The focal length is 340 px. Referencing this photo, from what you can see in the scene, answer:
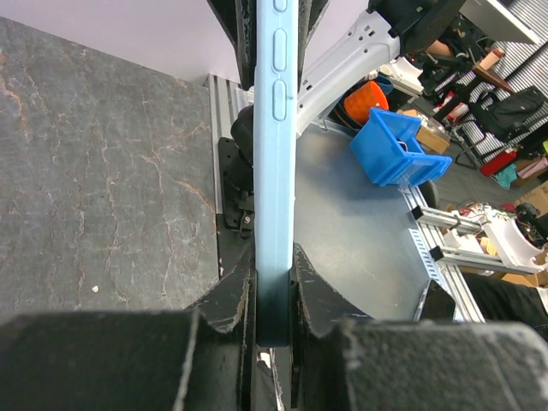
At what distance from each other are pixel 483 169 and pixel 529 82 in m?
1.01

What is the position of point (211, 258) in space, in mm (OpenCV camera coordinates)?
(-95, 73, 476)

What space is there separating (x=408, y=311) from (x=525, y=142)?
13.480 ft

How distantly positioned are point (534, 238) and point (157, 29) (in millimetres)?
1077

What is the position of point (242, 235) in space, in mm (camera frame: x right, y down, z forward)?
(-56, 44, 523)

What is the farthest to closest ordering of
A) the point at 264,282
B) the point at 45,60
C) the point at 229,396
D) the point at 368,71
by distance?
the point at 45,60 → the point at 368,71 → the point at 264,282 → the point at 229,396

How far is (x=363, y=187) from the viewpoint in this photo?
0.78 meters

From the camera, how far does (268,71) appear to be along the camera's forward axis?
3.86 inches

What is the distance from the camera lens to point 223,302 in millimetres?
82

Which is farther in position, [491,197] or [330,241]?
[491,197]

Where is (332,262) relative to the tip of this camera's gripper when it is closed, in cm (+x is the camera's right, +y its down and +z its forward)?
(9.6, 7.9, 44.1)

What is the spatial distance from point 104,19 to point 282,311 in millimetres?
707

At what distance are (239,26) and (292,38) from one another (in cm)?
3.9

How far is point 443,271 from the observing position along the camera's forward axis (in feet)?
2.44

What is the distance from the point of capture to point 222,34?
2.239 ft

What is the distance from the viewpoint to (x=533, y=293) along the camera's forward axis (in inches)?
38.16

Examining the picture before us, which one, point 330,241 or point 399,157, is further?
point 399,157

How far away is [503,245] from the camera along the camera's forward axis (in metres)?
0.89

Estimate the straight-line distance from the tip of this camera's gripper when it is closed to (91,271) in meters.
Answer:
0.33

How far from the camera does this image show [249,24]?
124 millimetres

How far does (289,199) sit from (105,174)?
445 mm

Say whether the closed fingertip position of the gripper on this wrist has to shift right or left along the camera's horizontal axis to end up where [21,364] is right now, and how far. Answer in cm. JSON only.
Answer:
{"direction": "left", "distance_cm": 2.2}

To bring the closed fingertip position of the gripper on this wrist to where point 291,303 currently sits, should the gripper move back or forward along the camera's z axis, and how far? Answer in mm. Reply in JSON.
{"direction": "back", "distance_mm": 40}

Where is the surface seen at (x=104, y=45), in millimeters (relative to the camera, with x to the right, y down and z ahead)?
(-339, -312, 644)

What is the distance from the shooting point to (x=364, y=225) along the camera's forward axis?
69.8 centimetres

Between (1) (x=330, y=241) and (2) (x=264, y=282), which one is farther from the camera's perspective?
(1) (x=330, y=241)

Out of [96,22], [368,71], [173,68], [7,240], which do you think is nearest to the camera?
[7,240]
